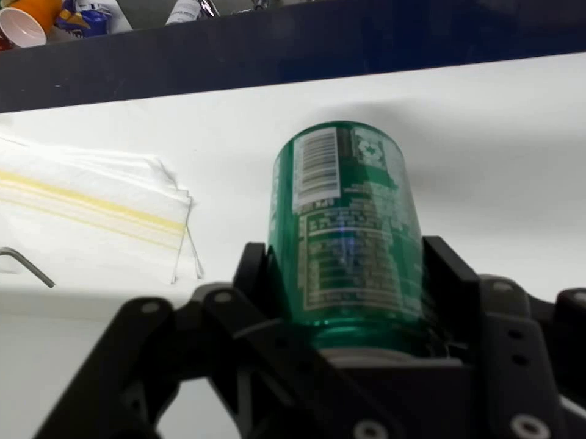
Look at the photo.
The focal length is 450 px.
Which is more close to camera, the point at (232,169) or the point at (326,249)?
point at (326,249)
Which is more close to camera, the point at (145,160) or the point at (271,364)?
point at (271,364)
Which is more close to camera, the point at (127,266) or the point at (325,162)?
point at (325,162)
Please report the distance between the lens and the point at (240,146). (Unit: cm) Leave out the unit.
24.3
